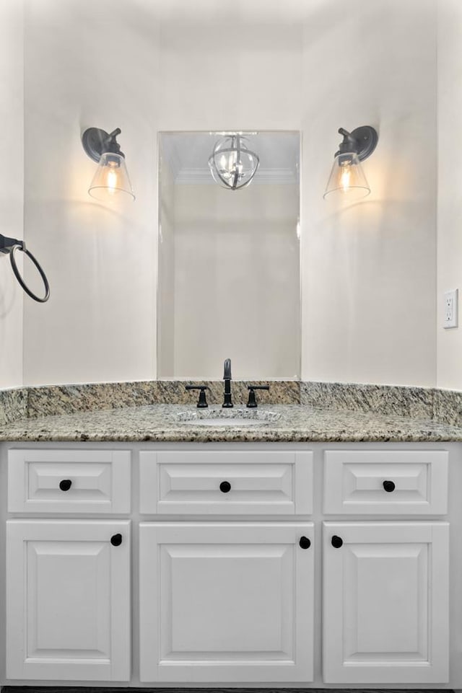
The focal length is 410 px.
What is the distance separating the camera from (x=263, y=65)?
1.90 metres

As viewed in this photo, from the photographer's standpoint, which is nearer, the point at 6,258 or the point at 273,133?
the point at 6,258

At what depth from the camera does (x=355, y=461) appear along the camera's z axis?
4.06 feet

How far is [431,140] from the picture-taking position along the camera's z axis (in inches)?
59.6

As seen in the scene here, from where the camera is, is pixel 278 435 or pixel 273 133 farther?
pixel 273 133

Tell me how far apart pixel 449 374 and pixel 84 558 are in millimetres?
1322

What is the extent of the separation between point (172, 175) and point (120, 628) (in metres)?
1.78

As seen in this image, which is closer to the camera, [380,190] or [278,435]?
[278,435]

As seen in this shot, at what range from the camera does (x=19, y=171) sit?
159 cm

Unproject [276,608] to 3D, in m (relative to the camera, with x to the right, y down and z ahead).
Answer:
(0.13, 0.77, 1.22)

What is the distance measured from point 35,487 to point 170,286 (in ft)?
3.39

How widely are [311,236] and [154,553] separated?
4.69ft

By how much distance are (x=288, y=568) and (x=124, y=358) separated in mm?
1072

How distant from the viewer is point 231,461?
124cm

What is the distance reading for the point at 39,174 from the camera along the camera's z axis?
1.63 m

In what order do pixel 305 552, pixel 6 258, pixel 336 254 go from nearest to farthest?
pixel 305 552
pixel 6 258
pixel 336 254

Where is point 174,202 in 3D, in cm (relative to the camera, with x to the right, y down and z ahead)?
(-26, -67, 193)

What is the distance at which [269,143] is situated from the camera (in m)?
1.92

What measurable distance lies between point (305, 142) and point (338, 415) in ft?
4.09

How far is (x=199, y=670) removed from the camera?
1.23m

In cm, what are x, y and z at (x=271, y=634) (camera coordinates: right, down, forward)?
(12, 85, 122)

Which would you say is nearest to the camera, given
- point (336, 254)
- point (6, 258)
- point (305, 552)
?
point (305, 552)

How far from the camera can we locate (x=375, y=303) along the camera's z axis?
1680 mm
